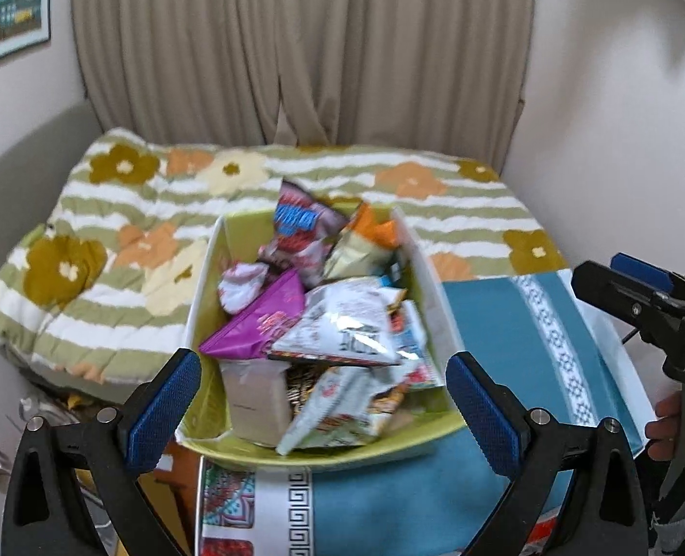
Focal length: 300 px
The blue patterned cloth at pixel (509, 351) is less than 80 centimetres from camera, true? Yep
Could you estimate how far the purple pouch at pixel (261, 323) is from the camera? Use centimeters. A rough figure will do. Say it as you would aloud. Thirty centimetres
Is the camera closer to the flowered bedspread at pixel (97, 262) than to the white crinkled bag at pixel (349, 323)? Nope
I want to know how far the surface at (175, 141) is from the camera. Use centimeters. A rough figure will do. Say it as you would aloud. One hundred nineteen centimetres
